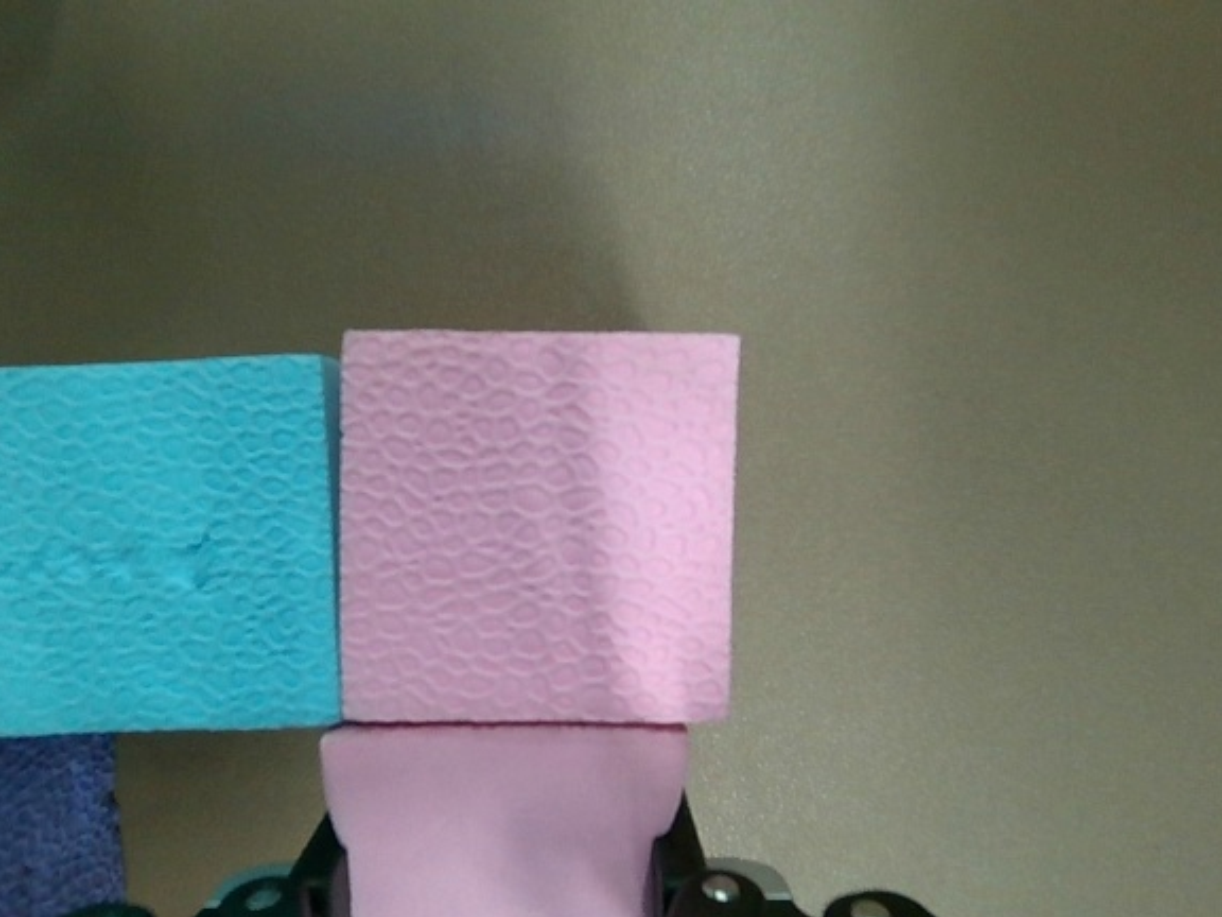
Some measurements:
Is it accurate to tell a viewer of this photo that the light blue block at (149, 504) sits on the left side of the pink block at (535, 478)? Yes.
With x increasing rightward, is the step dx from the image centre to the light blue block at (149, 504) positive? No.
